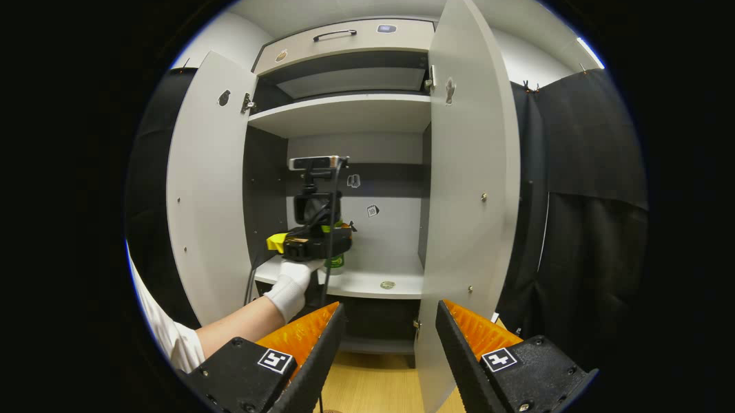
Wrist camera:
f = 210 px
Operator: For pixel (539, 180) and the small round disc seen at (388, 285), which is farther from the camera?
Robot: I'd go with pixel (539, 180).
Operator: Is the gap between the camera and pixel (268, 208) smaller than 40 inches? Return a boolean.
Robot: true
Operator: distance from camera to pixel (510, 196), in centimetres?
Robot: Around 12.4 centimetres.
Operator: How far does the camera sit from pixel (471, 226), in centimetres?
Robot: Close to 18.8 centimetres.
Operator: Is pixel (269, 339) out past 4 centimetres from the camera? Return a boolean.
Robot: true
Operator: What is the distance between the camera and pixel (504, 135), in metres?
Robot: Around 0.121 metres.
